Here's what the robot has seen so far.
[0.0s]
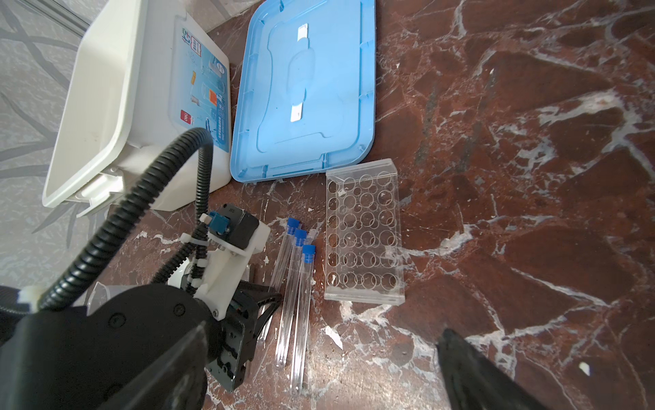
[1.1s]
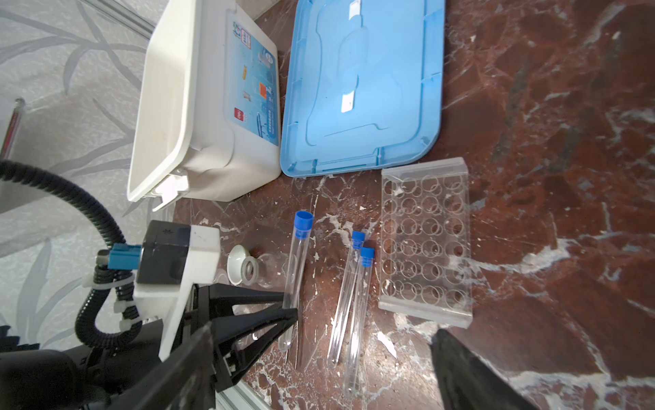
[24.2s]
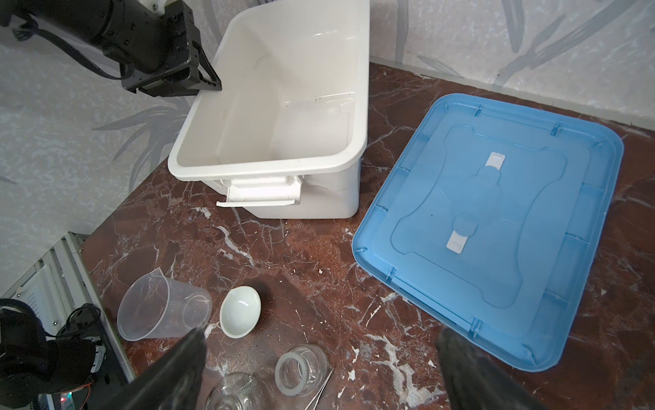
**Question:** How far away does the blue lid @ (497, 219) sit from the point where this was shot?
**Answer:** approx. 31.3 cm

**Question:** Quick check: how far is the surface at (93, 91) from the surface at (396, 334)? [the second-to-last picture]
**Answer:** approx. 88.3 cm

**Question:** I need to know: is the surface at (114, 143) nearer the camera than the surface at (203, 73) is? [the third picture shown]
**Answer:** no

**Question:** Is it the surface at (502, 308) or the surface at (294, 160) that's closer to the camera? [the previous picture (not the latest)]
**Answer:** the surface at (502, 308)

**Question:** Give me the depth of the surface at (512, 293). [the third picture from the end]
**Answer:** approx. 19.5 cm

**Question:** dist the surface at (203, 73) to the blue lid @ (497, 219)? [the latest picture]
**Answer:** approx. 46.0 cm

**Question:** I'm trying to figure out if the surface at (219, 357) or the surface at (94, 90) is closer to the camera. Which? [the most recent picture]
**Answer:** the surface at (219, 357)

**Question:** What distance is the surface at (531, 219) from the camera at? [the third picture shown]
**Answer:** approx. 30.2 cm

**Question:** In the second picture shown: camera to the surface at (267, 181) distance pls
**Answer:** approx. 40.9 cm

